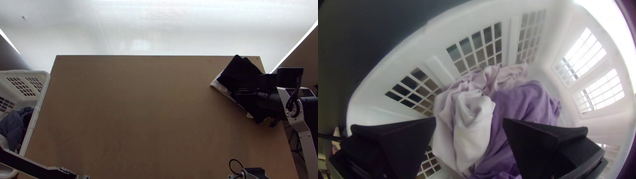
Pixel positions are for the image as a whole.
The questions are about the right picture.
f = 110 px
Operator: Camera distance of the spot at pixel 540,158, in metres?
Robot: 0.052 metres, roughly.
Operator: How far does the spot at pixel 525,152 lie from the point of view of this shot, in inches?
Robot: Around 2.7 inches.
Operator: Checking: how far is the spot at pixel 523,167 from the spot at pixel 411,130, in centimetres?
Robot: It's about 8.7 centimetres.
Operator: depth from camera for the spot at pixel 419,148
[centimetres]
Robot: It's about 7.3 centimetres away.
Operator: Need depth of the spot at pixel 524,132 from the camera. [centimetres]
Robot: Depth: 7.1 centimetres.
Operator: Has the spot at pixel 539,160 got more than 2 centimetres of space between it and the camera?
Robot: Yes
